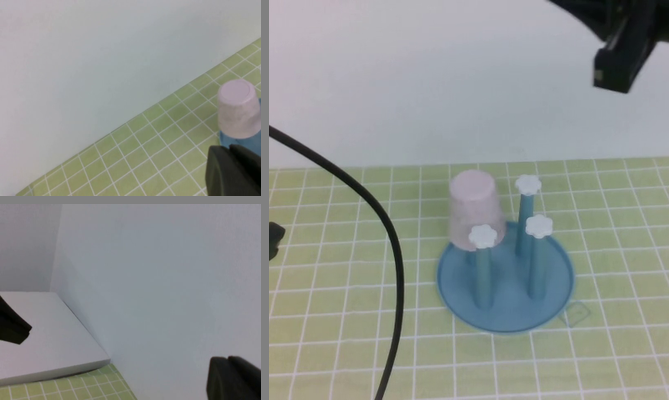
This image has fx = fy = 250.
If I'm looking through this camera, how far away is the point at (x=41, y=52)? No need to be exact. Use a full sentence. From the viewpoint of this photo, the point at (x=41, y=52) is 39 centimetres away.
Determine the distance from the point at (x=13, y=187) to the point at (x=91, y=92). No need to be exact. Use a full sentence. The straight-line distance between the point at (x=13, y=187) and the point at (x=91, y=92) is 27 centimetres.
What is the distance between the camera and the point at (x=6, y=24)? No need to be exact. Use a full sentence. From the look of it, the point at (x=6, y=24) is 34 centimetres from the camera.
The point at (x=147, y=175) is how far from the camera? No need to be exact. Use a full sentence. The camera is separated from the point at (x=147, y=175) by 51 centimetres.
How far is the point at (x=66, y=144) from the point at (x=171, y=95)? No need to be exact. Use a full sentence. The distance of the point at (x=66, y=144) from the point at (x=171, y=95) is about 27 centimetres.
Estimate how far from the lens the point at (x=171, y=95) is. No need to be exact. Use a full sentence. The distance between the lens and the point at (x=171, y=95) is 61 centimetres.
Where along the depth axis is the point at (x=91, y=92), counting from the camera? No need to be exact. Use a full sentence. The distance from the camera to the point at (x=91, y=92) is 48 centimetres.
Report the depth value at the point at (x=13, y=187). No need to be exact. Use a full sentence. Looking through the camera, the point at (x=13, y=187) is about 54 centimetres away.
